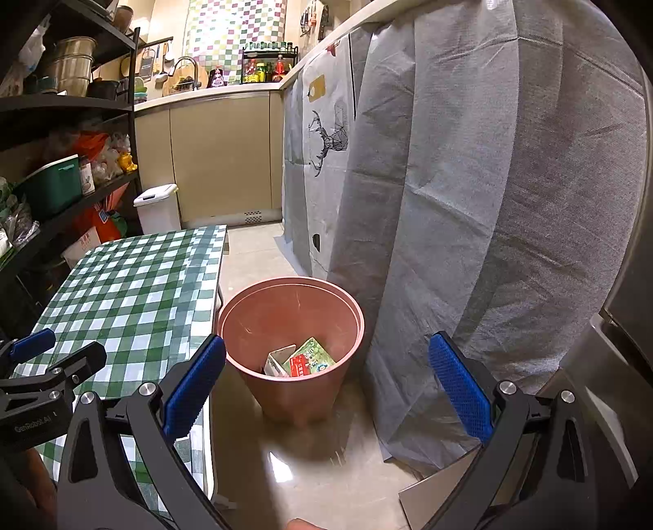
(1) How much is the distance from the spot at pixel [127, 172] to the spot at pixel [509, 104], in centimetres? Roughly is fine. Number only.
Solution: 148
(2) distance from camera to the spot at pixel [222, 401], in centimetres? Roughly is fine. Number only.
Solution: 53
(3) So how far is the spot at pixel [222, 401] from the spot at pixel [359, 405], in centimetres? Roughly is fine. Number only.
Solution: 34
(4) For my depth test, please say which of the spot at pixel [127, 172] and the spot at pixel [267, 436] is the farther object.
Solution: spot at pixel [127, 172]
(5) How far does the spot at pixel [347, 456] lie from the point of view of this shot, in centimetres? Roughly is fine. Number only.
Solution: 43
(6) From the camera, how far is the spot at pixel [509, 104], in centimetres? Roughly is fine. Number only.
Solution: 14
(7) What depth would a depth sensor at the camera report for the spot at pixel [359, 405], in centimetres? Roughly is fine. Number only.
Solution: 54
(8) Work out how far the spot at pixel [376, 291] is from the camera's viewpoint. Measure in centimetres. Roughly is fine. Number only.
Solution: 45
